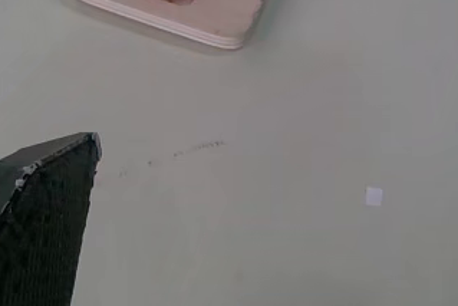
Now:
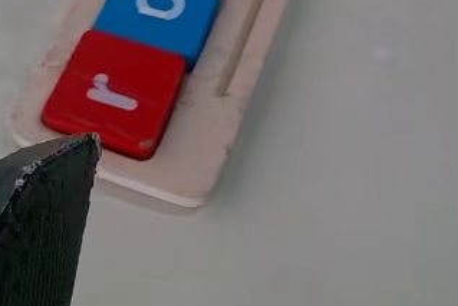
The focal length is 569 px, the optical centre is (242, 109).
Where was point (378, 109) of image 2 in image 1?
out of view
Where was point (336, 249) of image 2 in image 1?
[366, 84]
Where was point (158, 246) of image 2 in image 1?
[198, 73]
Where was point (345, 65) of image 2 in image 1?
out of view
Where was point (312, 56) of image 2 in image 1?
out of view
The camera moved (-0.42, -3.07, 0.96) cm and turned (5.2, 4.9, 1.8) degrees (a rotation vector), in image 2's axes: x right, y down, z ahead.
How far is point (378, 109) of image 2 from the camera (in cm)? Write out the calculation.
Same point in image 1: out of view, so can't triangulate
Estimated depth: about 17.3 cm
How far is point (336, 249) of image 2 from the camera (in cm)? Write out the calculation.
Same point in image 1: (366, 84)
Lens distortion: small
Without the rotation = (366, 84) rotated by (-5.2, -4.9, -1.8) degrees = (316, 133)
Parallax in y = 133 - 249 = -116 px
Pixels from centre = 133 - 109 = 24 px
Depth = (focal length * move down - pixels from centre * move ahead) / parallax = (569 * (-3.07) - 24 * 0.96) / (-116) = (-1746.83 - 23.04) / (-116) = -1769.87 / (-116) = 15.3 cm
